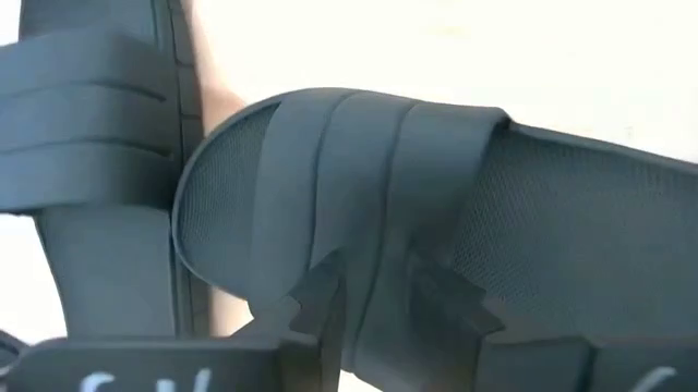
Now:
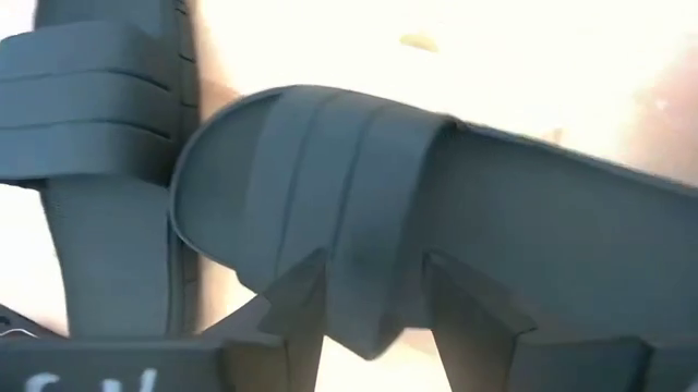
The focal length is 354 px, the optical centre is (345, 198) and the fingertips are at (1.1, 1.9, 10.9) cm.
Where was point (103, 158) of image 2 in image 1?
[98, 183]
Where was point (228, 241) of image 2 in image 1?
[238, 269]
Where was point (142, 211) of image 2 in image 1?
[142, 240]
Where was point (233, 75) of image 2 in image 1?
[236, 80]
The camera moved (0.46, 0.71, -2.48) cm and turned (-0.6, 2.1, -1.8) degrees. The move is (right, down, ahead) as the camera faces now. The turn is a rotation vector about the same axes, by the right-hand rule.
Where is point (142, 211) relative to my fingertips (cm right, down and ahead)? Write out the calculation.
Match in image 1: (142, 240)
Lens distortion: small
Corrected for the turn = (142, 240) rotated by (0.6, -2.1, 1.8) degrees = (123, 230)
Parallax in x = 123 − 142 = -19 px
Pixels from centre = 123 − 345 = -222 px
Depth = (focal length × move right − pixels from centre × move ahead) ÷ parallax = (354 × 0.46 − (-222) × (-2.48)) ÷ (-19) = (162.84 − 550.56) ÷ (-19) = -387.72 ÷ (-19) = 20.4 cm
Right of the camera = (x − centre x) × depth ÷ focal length = (142 − 345) × 20.4 ÷ 354 = -11.7 cm
Down from the camera = (y − centre y) × depth ÷ focal length = (211 − 198) × 20.4 ÷ 354 = 0.7 cm
Offset = (right, down, depth) − fingertips = (-11.7, 0.7, 20.4) − (1.1, 1.9, 10.9) = (-12.8, -1.2, 9.5) cm
Is that point where the fingertips would close? no
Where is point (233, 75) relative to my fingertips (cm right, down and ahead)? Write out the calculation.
Match in image 1: (236, 80)
Lens distortion: small
Corrected for the turn = (236, 80) rotated by (0.6, -2.1, 1.8) degrees = (225, 71)
Parallax in x = 225 − 233 = -8 px, too small to triangulate
Depth by eye ≈ 19.1 cm
Right of the camera = (x − centre x) × depth ÷ focal length = (233 − 345) × 19.1 ÷ 354 = -6.0 cm
Down from the camera = (y − centre y) × depth ÷ focal length = (75 − 198) × 19.1 ÷ 354 = -6.6 cm
Offset = (right, down, depth) − fingertips = (-6.0, -6.6, 19.1) − (1.1, 1.9, 10.9) = (-7.1, -8.5, 8.2) cm
Is that point where the fingertips would close? no
